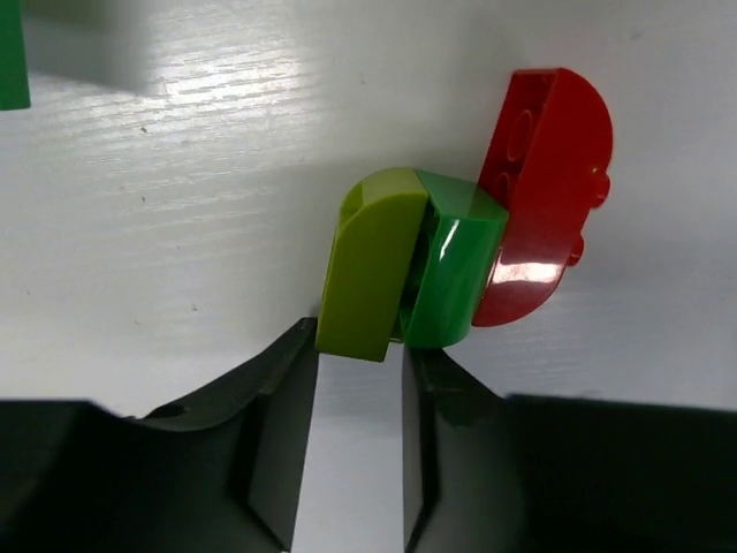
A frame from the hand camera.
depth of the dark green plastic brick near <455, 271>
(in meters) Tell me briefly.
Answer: The camera is 0.101 m from the dark green plastic brick near <455, 271>.
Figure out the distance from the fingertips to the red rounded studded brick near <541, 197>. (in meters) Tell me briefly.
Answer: The fingertips are 0.073 m from the red rounded studded brick near <541, 197>.
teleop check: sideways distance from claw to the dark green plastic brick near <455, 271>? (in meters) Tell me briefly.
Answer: Roughly 0.025 m right for the dark green plastic brick near <455, 271>.
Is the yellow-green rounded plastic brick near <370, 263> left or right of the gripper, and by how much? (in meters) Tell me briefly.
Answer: For the yellow-green rounded plastic brick near <370, 263>: 0.007 m right.
